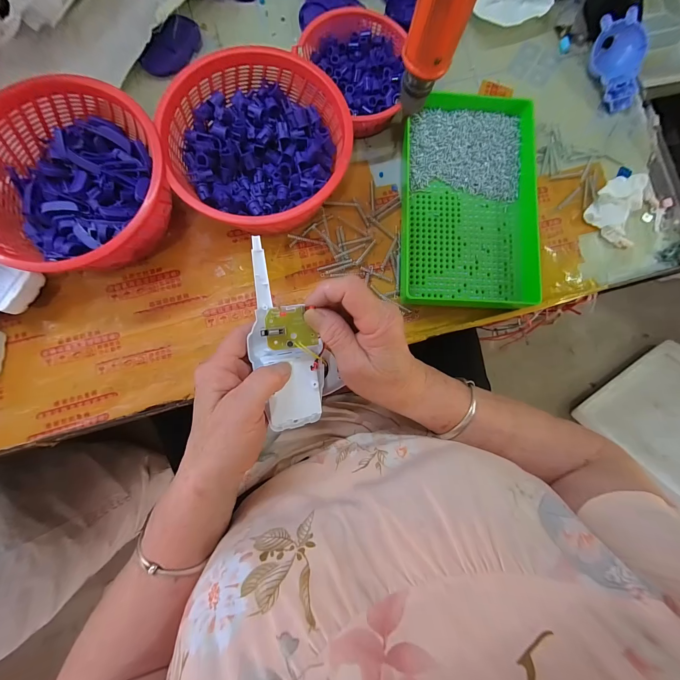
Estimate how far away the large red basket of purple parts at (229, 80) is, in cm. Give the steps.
Endpoints: (155, 125), (352, 125)
True size ≈ 20.9 cm
Size in the image = 352 - 155 = 197 px
Focal length ≈ 300 px
Distance = focal length × true size / size in the image = 300 × 20.9 / 197 = 31.8 cm
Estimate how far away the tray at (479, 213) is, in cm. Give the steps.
Endpoints: (474, 94), (474, 308)
True size ≈ 24.8 cm
Size in the image = 308 - 94 = 214 px
Distance = focal length × true size / size in the image = 300 × 24.8 / 214 = 34.8 cm
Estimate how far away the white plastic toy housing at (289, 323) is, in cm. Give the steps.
Endpoints: (252, 236), (311, 424)
True size ≈ 16.8 cm
Size in the image = √((311 - 252)² + (424 - 236)²) = 197 px
Distance = focal length × true size / size in the image = 300 × 16.8 / 197 = 25.6 cm
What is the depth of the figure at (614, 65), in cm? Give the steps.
Endpoints: (633, 4), (611, 113)
True size ≈ 14.0 cm
Size in the image = √((633 - 611)² + (113 - 4)²) = 111 px
Distance = focal length × true size / size in the image = 300 × 14.0 / 111 = 37.8 cm
